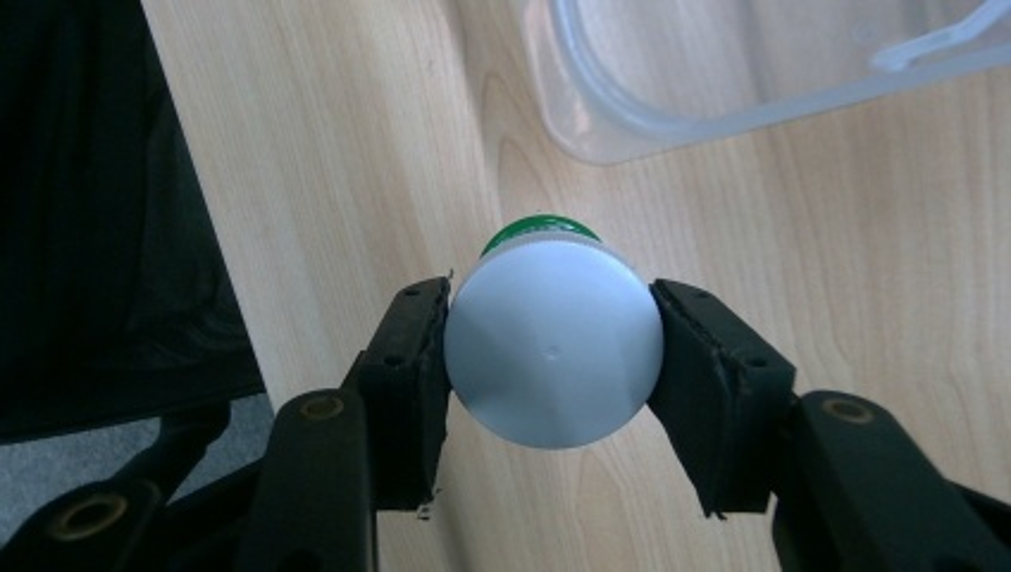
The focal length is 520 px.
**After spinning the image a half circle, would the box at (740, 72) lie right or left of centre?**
left

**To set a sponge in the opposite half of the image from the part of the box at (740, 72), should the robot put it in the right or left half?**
left

